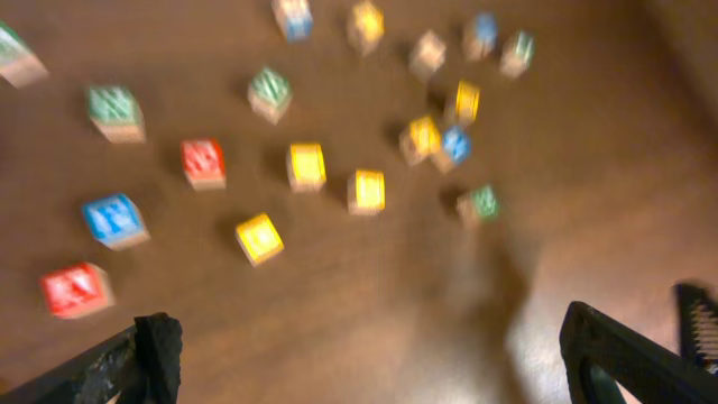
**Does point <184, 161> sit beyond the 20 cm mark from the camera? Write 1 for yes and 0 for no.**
1

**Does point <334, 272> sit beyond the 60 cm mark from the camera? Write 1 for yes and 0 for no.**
0

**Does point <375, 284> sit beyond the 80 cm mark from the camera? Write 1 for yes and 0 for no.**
0

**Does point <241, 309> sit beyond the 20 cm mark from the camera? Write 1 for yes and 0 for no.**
1

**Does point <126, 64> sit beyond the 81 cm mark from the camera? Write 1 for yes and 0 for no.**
0

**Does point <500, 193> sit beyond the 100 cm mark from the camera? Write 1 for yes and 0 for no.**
0

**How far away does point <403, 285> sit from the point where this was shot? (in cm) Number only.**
39.2

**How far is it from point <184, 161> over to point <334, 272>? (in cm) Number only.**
18.3

